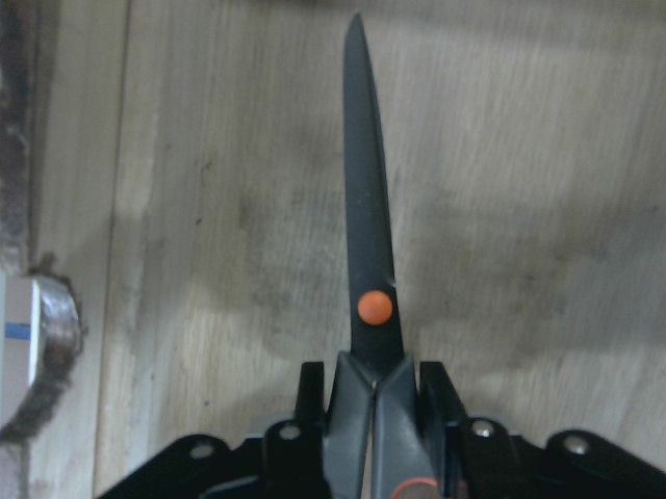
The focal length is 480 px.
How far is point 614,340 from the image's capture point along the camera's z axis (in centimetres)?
15.6

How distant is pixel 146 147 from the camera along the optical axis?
0.120 m

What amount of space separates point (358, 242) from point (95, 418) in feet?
0.282

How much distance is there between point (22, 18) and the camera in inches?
3.56

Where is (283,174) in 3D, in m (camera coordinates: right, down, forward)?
(-0.017, -0.023, 0.150)

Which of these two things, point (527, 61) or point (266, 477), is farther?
point (527, 61)

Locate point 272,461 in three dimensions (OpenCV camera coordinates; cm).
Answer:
(-1.4, 4.4, 10.0)

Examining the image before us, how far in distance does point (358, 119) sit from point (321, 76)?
0.018 m

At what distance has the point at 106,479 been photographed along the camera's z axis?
0.441 feet

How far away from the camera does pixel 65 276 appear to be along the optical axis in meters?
0.109

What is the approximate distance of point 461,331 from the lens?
0.511 feet

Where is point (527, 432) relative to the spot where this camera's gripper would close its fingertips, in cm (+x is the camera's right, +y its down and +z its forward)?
(5.2, 0.3, 0.0)

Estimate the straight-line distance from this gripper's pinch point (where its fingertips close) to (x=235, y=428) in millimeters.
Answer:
47

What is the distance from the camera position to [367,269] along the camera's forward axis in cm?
14.3

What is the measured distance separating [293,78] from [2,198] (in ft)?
0.277

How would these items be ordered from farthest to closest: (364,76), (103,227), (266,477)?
1. (364,76)
2. (103,227)
3. (266,477)

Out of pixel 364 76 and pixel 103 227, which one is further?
pixel 364 76

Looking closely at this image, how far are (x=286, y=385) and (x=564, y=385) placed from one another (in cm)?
9.2

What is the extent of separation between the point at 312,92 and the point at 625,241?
0.108 m

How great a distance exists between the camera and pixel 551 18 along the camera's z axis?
0.140m

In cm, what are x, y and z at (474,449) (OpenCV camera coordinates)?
(3.0, 4.4, 10.4)

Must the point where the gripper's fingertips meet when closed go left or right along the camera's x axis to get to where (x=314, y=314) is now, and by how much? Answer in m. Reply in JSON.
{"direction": "left", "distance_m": 0.019}

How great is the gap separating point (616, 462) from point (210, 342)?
118 mm

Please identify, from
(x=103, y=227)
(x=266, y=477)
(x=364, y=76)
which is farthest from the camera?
(x=364, y=76)

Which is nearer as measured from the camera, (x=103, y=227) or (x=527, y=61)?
(x=103, y=227)

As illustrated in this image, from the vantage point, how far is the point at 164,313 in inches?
5.72
